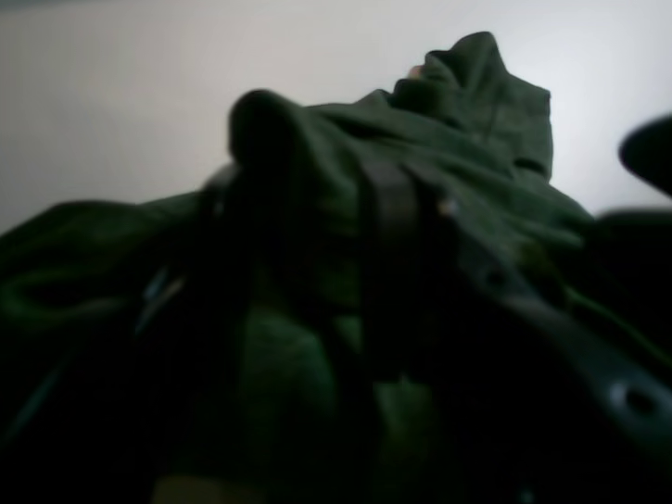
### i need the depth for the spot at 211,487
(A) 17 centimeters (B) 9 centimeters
(A)

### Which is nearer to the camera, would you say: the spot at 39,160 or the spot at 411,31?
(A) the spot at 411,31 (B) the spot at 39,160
(B)

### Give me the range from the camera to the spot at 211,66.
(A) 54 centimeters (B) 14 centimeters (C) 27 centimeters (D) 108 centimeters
(C)

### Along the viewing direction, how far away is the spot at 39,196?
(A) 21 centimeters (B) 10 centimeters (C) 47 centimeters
(A)

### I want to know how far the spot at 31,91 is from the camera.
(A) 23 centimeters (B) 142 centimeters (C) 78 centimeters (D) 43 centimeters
(A)

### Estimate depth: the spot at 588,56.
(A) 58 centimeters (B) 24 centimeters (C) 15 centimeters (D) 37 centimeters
(D)

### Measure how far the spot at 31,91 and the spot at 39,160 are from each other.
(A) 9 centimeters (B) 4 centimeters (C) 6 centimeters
(B)

